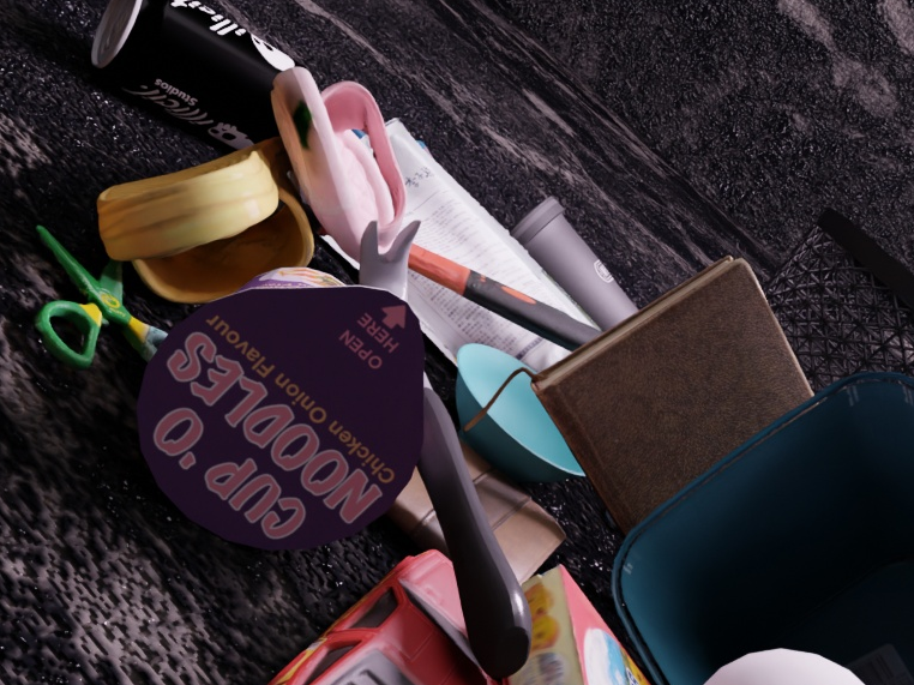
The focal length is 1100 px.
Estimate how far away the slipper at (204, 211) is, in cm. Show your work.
Opposite edges: (110, 258), (300, 202)
True size across the view ≈ 10.8 cm
Size in pixels = √((300 - 110)² + (258 - 202)²) = 198 px
Depth = focal length · true size / size in pixels = 1100 · 10.8 / 198 = 60.0 cm
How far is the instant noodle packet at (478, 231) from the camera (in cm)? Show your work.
Opposite edges: (396, 119), (592, 325)
True size across the view ≈ 22.1 cm
Size in pixels = √((592 - 396)² + (325 - 119)²) = 284 px
Depth = focal length · true size / size in pixels = 1100 · 22.1 / 284 = 85.6 cm
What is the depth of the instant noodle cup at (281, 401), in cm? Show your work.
Opposite edges: (136, 417), (423, 417)
True size across the view ≈ 13.7 cm
Size in pixels = 423 - 136 = 287 px
Depth = focal length · true size / size in pixels = 1100 · 13.7 / 287 = 52.5 cm
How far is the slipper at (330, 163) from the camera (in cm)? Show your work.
Opposite edges: (293, 66), (357, 258)
True size across the view ≈ 12.0 cm
Size in pixels = √((357 - 293)² + (258 - 66)²) = 202 px
Depth = focal length · true size / size in pixels = 1100 · 12.0 / 202 = 65.3 cm
